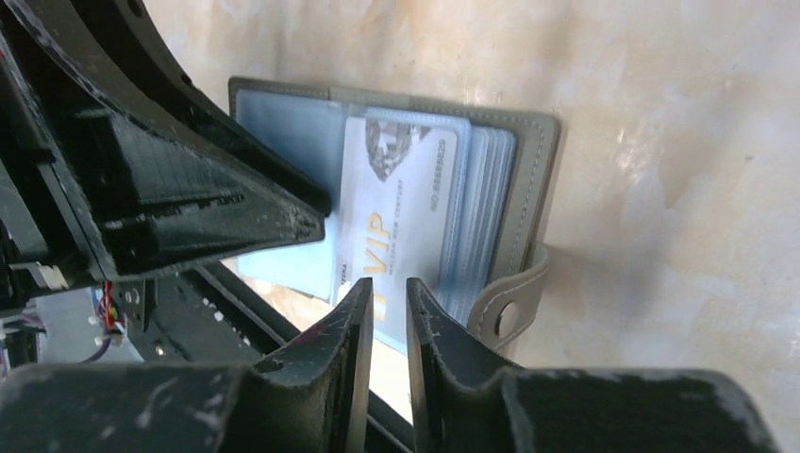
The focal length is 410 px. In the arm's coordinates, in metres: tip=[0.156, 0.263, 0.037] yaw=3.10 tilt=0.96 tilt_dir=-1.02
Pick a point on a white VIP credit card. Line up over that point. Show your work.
White VIP credit card: at (398, 165)
Where the gripper would land: (429, 273)
Error right in the image: about -0.003 m
Error up in the image: about 0.044 m
Image right, in the arm's axes = (cos(yaw), sin(yaw)) = (cos(3.10), sin(3.10)) = (-0.999, 0.042)
Image up, in the arm's axes = (-sin(yaw), cos(yaw)) = (-0.042, -0.999)
Move = error right * image right + error up * image up = -0.003 * (-0.999, 0.042) + 0.044 * (-0.042, -0.999) = (0.001, -0.044) m
Goal = tip + move = (0.156, 0.263) + (0.001, -0.044) = (0.157, 0.219) m
Distance to move = sqrt(0.001^2 + (-0.044)^2) = 0.044 m
Lined up to begin with (within 0.02 m)? 0.044 >= 0.02, so no
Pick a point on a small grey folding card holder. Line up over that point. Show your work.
Small grey folding card holder: at (325, 126)
Where the gripper would land: (429, 273)
Error right in the image: about -0.044 m
Error up in the image: about 0.061 m
Image right, in the arm's axes = (cos(yaw), sin(yaw)) = (cos(3.10), sin(3.10)) = (-0.999, 0.042)
Image up, in the arm's axes = (-sin(yaw), cos(yaw)) = (-0.042, -0.999)
Move = error right * image right + error up * image up = -0.044 * (-0.999, 0.042) + 0.061 * (-0.042, -0.999) = (0.041, -0.063) m
Goal = tip + move = (0.156, 0.263) + (0.041, -0.063) = (0.197, 0.200) m
Distance to move = sqrt(0.041^2 + (-0.063)^2) = 0.075 m
Lined up to begin with (within 0.02 m)? 0.075 >= 0.02, so no
